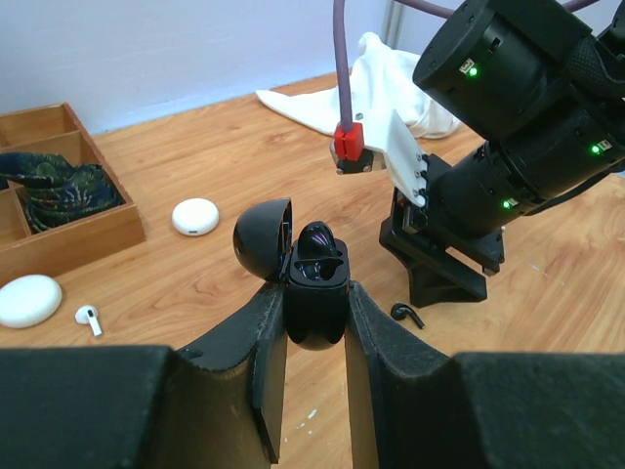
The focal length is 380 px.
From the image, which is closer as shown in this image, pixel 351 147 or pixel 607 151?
pixel 607 151

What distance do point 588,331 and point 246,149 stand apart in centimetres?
45.8

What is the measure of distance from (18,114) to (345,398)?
52.2 centimetres

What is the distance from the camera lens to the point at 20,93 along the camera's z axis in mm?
484

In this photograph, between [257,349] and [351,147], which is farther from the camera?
[351,147]

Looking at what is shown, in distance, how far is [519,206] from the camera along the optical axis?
0.242 meters

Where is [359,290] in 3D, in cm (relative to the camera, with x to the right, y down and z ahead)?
(1.4, 1.7, 12.5)

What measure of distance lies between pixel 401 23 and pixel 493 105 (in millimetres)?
754

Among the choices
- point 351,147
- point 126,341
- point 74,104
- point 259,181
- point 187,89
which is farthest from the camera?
point 187,89

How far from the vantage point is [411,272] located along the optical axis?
0.300 meters

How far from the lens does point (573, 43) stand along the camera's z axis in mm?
183

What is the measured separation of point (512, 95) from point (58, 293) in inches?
14.83

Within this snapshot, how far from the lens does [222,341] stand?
0.270 ft

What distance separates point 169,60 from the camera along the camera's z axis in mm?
583

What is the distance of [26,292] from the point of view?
318 millimetres

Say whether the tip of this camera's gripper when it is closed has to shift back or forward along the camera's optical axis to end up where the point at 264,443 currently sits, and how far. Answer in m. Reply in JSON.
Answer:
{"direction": "back", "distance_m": 0.066}

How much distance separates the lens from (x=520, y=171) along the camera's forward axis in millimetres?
225

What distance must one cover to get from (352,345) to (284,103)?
0.592 meters

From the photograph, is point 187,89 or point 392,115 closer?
point 392,115

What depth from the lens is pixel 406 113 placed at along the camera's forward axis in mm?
566

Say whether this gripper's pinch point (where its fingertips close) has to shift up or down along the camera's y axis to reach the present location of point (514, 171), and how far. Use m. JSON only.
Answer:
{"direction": "up", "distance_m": 0.058}

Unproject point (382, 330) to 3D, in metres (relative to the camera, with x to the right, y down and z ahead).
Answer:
(0.015, 0.022, 0.091)

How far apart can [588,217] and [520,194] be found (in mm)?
338

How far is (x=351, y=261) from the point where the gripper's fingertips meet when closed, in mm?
254

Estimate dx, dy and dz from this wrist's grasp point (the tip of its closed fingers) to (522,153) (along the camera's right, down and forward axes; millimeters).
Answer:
(120, -68, 72)

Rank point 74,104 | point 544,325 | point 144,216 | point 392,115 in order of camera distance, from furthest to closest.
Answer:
point 74,104 → point 144,216 → point 544,325 → point 392,115

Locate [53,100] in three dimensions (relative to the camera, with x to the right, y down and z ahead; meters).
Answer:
(-0.360, -0.187, 0.511)
